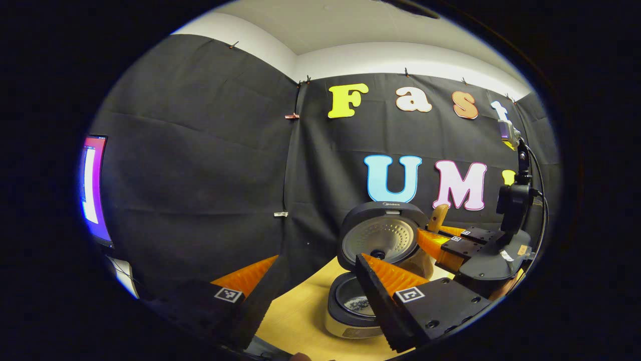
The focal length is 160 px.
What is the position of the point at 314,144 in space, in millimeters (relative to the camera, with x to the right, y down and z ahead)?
(-35, -292, 1048)

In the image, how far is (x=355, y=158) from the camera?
94.0 cm

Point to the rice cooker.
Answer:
(353,313)

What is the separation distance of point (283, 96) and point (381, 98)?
68.3 cm

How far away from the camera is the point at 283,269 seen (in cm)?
97.7

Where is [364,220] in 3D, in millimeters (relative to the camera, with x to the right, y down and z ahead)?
(101, 98, 345)

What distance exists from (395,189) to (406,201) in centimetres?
9.9

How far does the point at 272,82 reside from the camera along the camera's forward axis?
86.7cm

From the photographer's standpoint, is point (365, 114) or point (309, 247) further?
point (309, 247)

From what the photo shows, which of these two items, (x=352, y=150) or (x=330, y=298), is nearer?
(x=330, y=298)

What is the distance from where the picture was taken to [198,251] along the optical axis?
0.497 meters

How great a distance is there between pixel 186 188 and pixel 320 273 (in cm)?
73.2

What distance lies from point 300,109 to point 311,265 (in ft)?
4.373

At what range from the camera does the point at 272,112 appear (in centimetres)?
91.2

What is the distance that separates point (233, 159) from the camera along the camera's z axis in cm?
70.0

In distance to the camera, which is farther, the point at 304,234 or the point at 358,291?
the point at 304,234

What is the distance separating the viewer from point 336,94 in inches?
39.53

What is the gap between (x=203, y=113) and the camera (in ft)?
1.689
